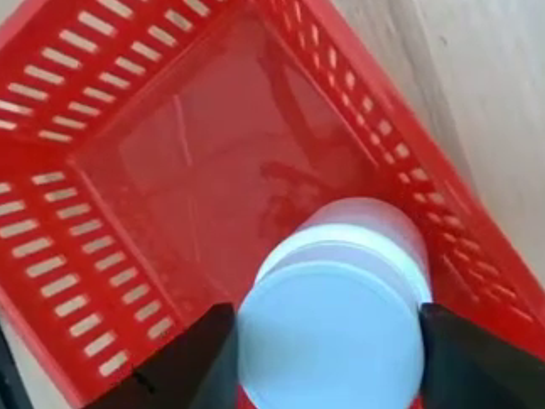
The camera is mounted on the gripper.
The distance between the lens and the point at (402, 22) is 0.170 metres.
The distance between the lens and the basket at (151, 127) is 0.189 metres.
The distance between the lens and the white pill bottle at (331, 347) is 0.099 metres.
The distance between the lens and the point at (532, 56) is 0.163 metres.
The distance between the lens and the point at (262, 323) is 0.101 metres.
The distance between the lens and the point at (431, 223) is 0.164 metres.
